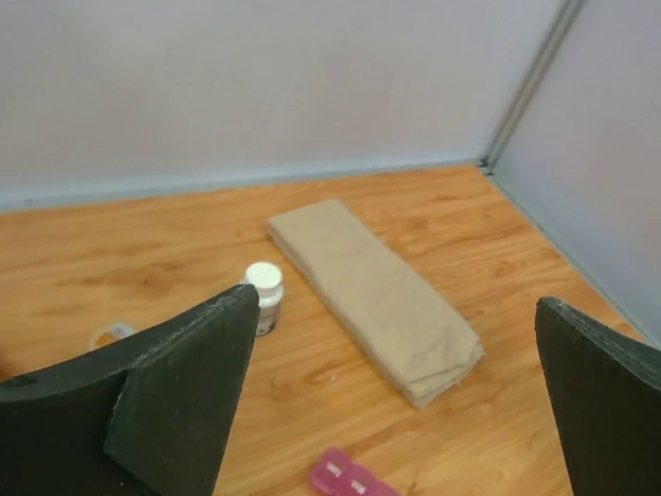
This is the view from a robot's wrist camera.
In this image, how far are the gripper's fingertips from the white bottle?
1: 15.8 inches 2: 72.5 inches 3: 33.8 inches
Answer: 1
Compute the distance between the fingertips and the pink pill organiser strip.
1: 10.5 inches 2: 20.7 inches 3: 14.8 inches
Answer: 3
